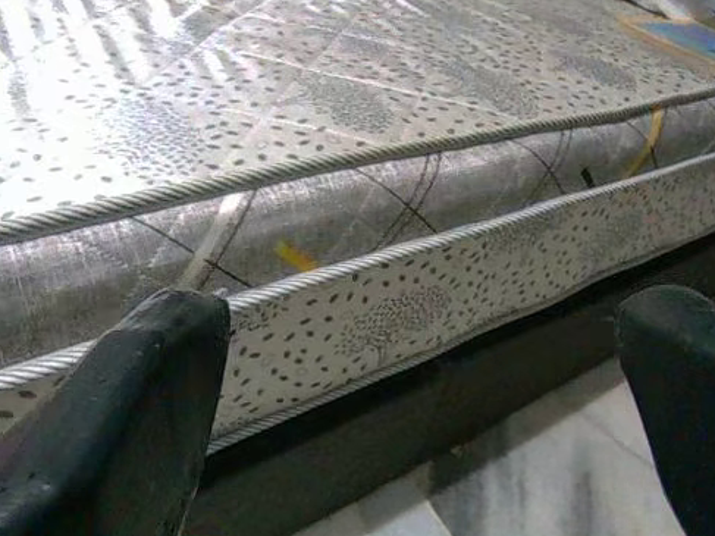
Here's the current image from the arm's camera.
Q: Range to the point at (633, 147), in inches?
A: 20.9
Q: Would you say the point at (706, 510) or the point at (536, 245) is farther from the camera?
A: point at (536, 245)
Q: Quick one: depth of the point at (585, 24), in inches?
A: 28.0
Q: Checking: how far is the point at (97, 310) from the point at (585, 24), in inches?
A: 25.7
Q: how far past the point at (97, 310) is the point at (615, 527), depth-wise
(Unit: inches)
A: 14.0
Q: Need depth of the point at (401, 194) from the camera. (Unit: inches)
A: 15.8
Q: Give me the direct distance from the point at (615, 527) to the point at (536, 245). (Unit: inches)
A: 15.3
